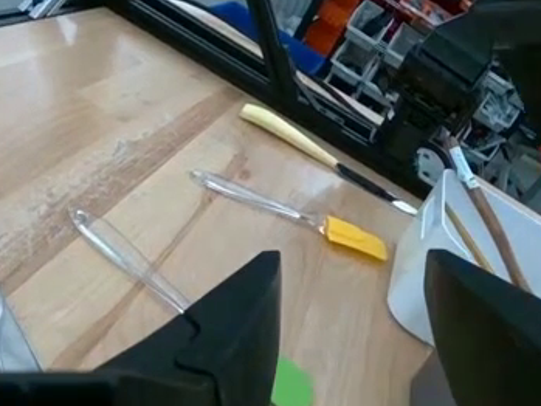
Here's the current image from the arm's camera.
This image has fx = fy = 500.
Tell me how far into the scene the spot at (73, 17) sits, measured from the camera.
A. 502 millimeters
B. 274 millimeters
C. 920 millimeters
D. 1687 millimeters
A. 502 millimeters
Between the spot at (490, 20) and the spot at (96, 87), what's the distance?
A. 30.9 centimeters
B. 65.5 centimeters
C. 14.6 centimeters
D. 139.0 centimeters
A. 30.9 centimeters
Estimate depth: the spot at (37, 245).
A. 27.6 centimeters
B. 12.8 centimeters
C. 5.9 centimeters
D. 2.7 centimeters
A. 27.6 centimeters
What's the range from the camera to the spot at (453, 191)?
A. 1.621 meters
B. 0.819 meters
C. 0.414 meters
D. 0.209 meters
C. 0.414 meters
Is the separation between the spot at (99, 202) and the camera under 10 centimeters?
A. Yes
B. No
B. No
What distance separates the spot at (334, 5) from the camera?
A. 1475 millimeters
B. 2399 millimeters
B. 2399 millimeters
